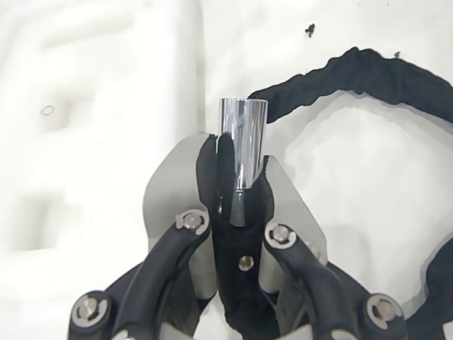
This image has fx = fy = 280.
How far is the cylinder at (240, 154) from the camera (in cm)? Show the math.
True size ≈ 4.8 cm
Edges: (236, 225), (244, 99)
Apparent size = sqrt((244 - 236)^2 + (225 - 99)^2) = 126 px
Depth = focal length * true size / apparent size = 280 * 4.8 / 126 = 10.7 cm
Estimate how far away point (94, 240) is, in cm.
16.8
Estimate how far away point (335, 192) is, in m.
0.184
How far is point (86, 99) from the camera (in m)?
0.221
